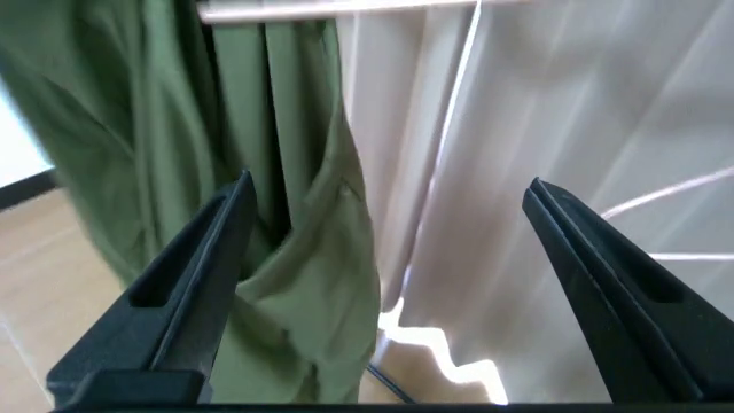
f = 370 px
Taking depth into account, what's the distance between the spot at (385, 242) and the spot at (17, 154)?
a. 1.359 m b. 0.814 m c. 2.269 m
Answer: a
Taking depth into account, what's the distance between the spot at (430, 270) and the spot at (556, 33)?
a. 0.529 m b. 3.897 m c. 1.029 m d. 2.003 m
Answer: a
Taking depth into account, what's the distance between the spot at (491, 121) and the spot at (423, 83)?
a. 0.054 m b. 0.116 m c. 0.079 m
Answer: b
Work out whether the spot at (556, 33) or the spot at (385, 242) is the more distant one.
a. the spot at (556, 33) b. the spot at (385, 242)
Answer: b
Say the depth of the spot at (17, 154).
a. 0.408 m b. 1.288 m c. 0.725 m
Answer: b
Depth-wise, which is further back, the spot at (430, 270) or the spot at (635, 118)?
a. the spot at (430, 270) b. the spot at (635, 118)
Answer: a
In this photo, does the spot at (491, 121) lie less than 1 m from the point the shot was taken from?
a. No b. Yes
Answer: b
